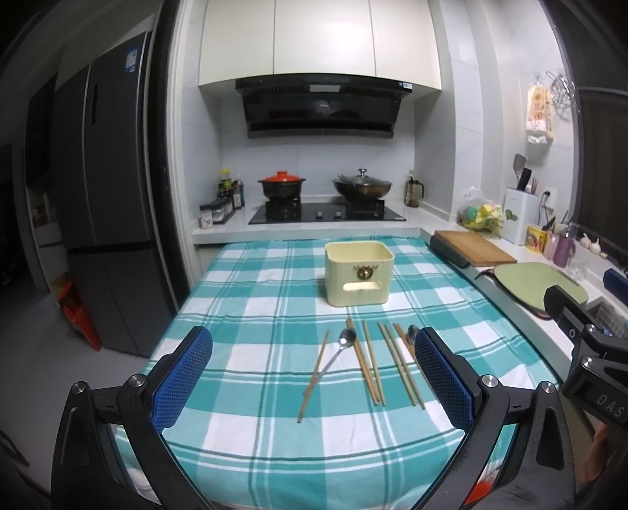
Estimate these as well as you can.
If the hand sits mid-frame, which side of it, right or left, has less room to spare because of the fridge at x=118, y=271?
left
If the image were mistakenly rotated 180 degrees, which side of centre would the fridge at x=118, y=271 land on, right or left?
right
